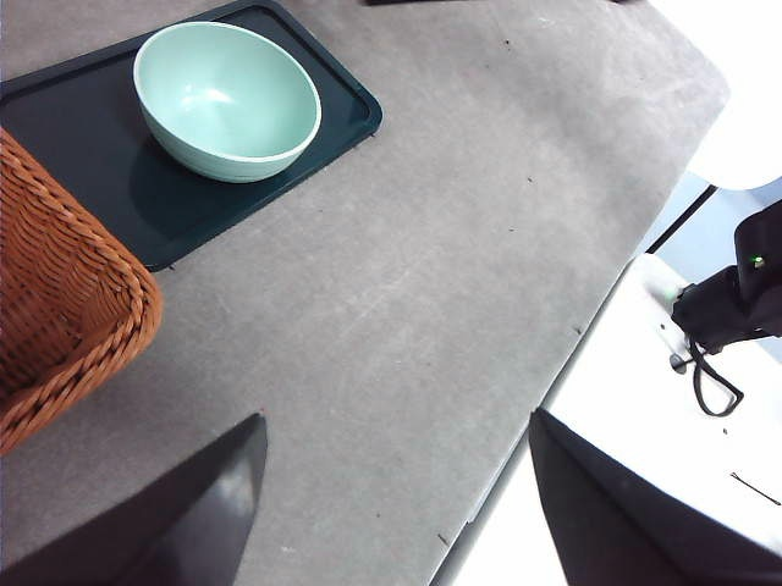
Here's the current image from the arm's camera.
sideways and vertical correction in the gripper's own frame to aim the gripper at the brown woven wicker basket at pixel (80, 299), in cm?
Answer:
Move the gripper 17.7cm to the left and 4.0cm down.
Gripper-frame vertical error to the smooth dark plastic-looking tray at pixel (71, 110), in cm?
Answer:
Shift 5.5cm up.
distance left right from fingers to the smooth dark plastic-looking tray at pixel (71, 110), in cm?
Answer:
Maybe 22.7cm to the left.
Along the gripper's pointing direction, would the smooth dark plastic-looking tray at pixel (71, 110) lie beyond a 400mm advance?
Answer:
no
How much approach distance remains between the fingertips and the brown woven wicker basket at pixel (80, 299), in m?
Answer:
That'd be 0.182m.
